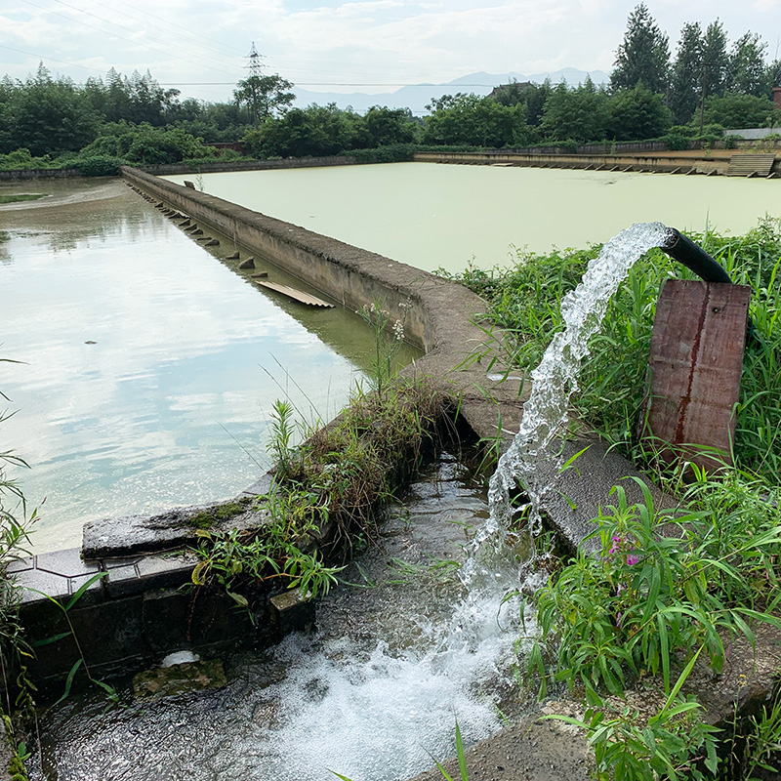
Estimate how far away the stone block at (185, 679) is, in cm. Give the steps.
Opposite edges: (133, 686), (224, 671)
Actual size ≈ 24.4 cm
Size in pixels = √((224 - 133)² + (686 - 671)²) = 92 px
Focal length ≈ 670 px
Distance = focal length · actual size / size in pixels = 670 · 24.4 / 92 = 177.7 cm
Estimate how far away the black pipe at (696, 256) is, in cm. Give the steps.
Opposite edges: (666, 237), (730, 283)
Actual size ≈ 23.2 cm
Size in pixels = √((730 - 666)² + (283 - 237)²) = 79 px
Distance = focal length · actual size / size in pixels = 670 · 23.2 / 79 = 196.8 cm
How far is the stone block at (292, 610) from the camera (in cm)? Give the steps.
Opposite edges: (271, 617), (315, 604)
Actual size ≈ 12.6 cm
Size in pixels = √((315 - 271)² + (617 - 604)²) = 46 px
Distance = focal length · actual size / size in pixels = 670 · 12.6 / 46 = 183.5 cm
